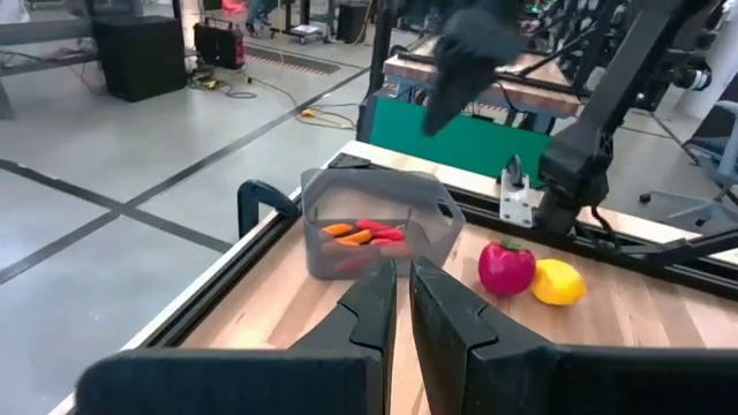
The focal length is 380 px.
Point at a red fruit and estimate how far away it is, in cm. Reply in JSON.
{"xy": [505, 261], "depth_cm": 44.3}
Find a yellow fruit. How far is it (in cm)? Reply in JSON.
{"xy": [559, 287], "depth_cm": 44.7}
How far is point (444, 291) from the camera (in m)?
0.080
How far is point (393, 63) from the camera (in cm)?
151.9
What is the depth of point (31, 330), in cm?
127.0
